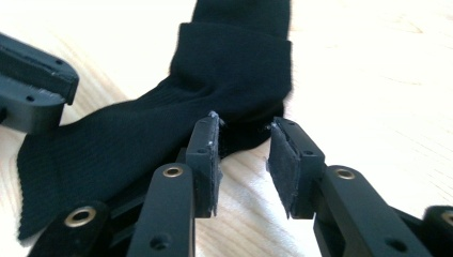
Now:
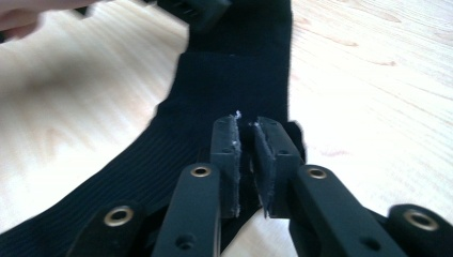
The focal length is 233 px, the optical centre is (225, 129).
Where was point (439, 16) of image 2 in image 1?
[381, 0]
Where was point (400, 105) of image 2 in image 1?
[338, 85]
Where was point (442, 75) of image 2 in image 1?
[379, 55]
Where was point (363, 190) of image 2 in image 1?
hidden
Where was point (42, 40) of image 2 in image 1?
out of view
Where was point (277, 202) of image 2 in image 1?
on the gripper
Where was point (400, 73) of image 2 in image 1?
[341, 55]
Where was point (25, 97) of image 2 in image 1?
out of view
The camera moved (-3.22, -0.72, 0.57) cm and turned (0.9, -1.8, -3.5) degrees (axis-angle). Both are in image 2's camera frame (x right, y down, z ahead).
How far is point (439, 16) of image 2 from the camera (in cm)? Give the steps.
In image 1: (381, 0)
Lens distortion: small
With the camera's turn undone = (381, 0) rotated by (-0.9, 1.8, 3.5) degrees = (398, 12)
Disparity in x = 398 - 439 = -41 px
Pixels from centre = 398 - 225 = 173 px
Depth = (focal length * move right - pixels from centre * move ahead) / disparity = (233 * (-3.22) - 173 * 0.57) / (-41) = (-750.26 - 98.61) / (-41) = -848.87 / (-41) = 20.7 cm
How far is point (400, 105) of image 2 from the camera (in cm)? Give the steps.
In image 1: (338, 85)
Lens distortion: small
With the camera's turn undone = (338, 85) rotated by (-0.9, 1.8, 3.5) degrees = (349, 95)
Disparity in x = 349 - 400 = -51 px
Pixels from centre = 349 - 225 = 124 px
Depth = (focal length * move right - pixels from centre * move ahead) / disparity = (233 * (-3.22) - 124 * 0.57) / (-51) = (-750.26 - 70.68) / (-51) = -820.94 / (-51) = 16.1 cm
